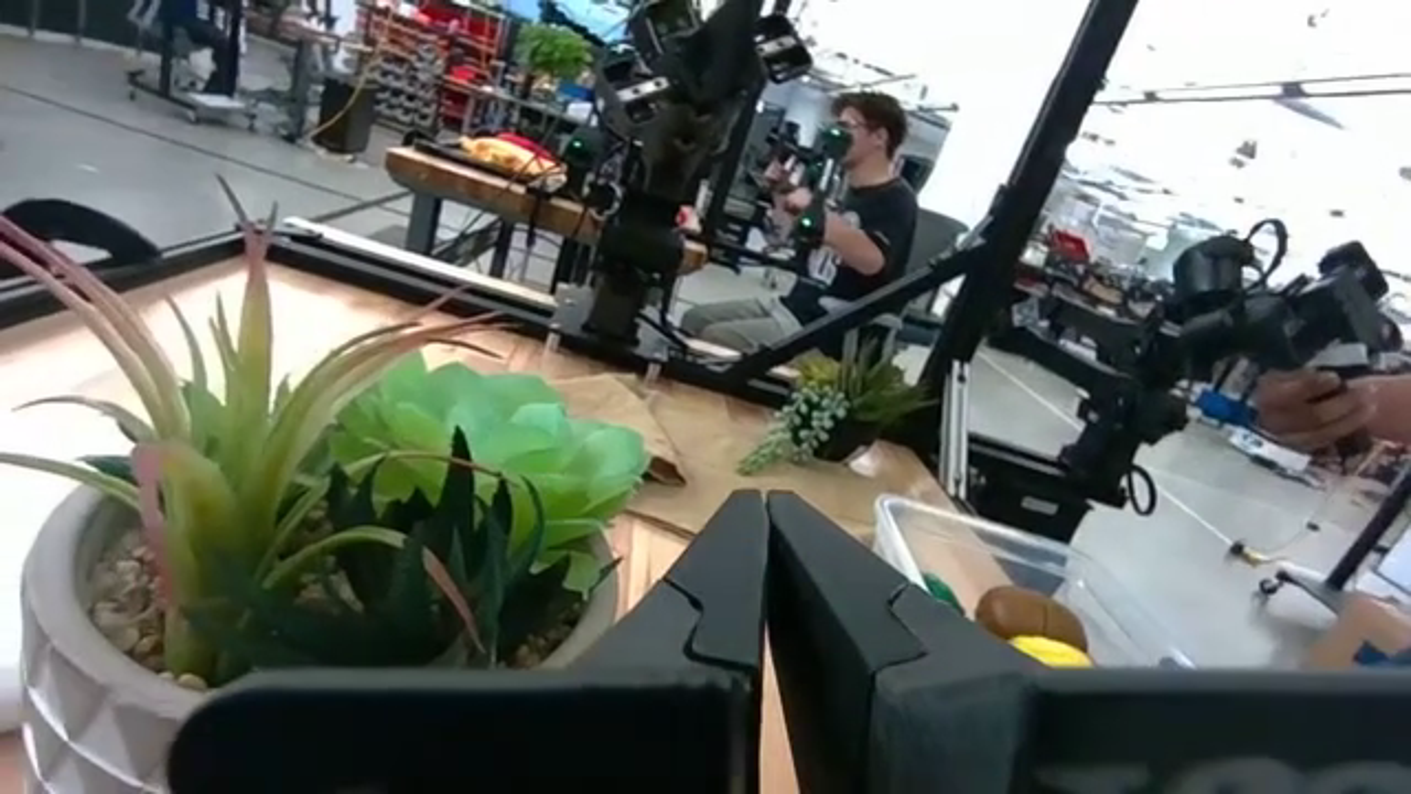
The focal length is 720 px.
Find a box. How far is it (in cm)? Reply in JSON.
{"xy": [1370, 636], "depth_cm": 258.1}
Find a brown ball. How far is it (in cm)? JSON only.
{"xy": [1017, 614], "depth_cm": 44.0}
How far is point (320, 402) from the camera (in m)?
0.14
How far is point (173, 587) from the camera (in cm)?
13.5
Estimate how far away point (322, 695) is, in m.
0.03
